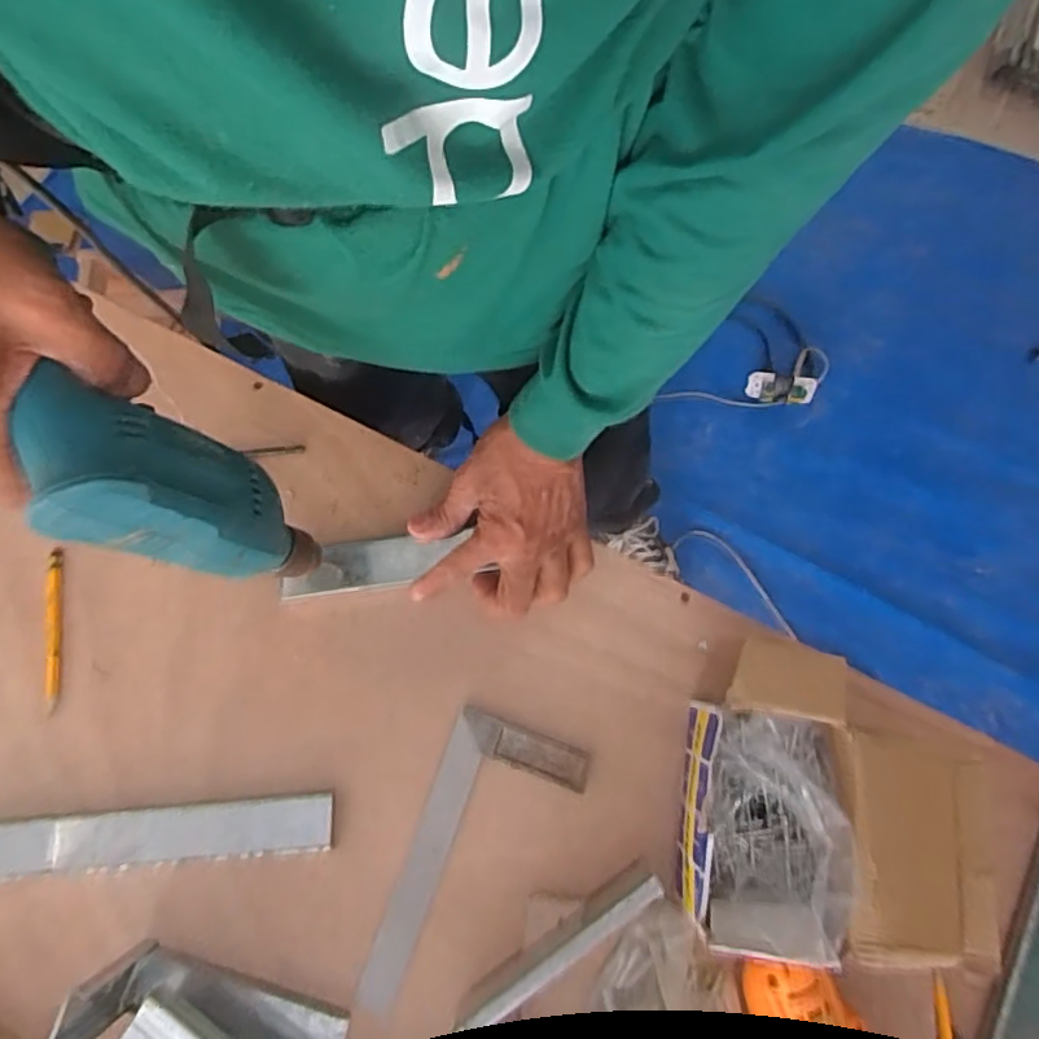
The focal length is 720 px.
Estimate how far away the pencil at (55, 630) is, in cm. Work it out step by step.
Opposite edges: (54, 548), (52, 712)
Actual size across the line of sight ≈ 12.5 cm
Apparent size = √((54 − 52)² + (712 − 548)²) = 164 px
Distance from the camera = focal length × actual size / apparent size = 720 × 12.5 / 164 = 54.9 cm
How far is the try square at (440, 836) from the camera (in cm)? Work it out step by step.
Opposite edges: (500, 715), (381, 1020)
Actual size across the line of sight ≈ 22.6 cm
Apparent size = √((500 − 381)² + (1020 − 715)²) = 327 px
Distance from the camera = focal length × actual size / apparent size = 720 × 22.6 / 327 = 49.8 cm
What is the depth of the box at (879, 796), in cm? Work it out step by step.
Opposite edges: (741, 647), (741, 948)
Actual size across the line of sight ≈ 19.4 cm
Apparent size = 948 − 647 = 301 px
Distance from the camera = focal length × actual size / apparent size = 720 × 19.4 / 301 = 46.4 cm
